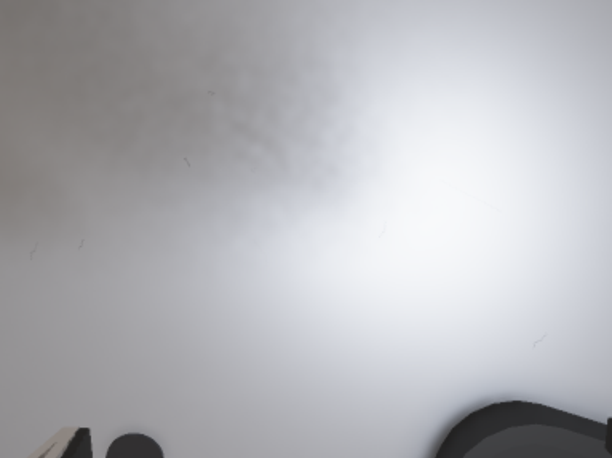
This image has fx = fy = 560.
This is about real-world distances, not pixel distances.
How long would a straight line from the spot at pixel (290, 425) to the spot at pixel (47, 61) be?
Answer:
15.0 cm
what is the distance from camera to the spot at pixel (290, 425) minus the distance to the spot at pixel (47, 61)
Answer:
3.5 cm
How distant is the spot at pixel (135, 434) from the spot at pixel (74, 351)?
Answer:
3.8 cm
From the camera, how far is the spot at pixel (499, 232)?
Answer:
19.3 cm
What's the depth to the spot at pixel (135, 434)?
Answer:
20.3 cm
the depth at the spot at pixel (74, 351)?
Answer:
19.5 cm
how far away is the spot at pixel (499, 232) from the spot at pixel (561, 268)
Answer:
2.6 cm
